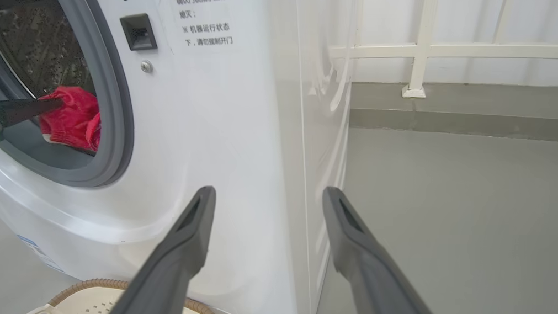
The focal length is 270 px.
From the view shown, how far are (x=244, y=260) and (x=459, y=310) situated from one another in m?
0.406

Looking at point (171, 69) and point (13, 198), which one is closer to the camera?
point (171, 69)

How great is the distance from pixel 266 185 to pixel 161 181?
0.393ft

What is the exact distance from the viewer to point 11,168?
34.5 centimetres

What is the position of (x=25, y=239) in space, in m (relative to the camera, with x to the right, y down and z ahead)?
(-0.487, 0.159, 0.464)

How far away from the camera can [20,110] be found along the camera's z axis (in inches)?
10.33

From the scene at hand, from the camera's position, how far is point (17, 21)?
36.6 centimetres

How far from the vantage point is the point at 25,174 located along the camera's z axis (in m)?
0.343

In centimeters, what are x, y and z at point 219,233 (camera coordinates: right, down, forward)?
(-5.2, 6.7, 23.2)

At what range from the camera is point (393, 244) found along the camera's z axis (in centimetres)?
55.5

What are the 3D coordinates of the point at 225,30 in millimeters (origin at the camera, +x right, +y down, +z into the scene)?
(-27, -63, 128)

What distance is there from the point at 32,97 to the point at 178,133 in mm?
338

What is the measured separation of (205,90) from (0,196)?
47.0 centimetres

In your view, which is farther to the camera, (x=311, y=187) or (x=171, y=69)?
(x=311, y=187)

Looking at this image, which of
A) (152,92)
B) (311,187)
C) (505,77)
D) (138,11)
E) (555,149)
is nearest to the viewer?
(138,11)

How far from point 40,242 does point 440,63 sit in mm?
1210

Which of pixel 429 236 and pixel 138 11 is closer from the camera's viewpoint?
pixel 138 11

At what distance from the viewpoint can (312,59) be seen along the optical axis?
0.622 ft

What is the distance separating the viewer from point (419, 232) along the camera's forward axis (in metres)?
0.572

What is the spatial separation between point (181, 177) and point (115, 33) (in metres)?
0.115

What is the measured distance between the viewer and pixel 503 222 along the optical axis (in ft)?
1.893

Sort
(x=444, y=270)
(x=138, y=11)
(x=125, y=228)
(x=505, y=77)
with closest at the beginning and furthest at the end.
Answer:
(x=138, y=11)
(x=125, y=228)
(x=444, y=270)
(x=505, y=77)

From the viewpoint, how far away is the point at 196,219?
0.080 meters
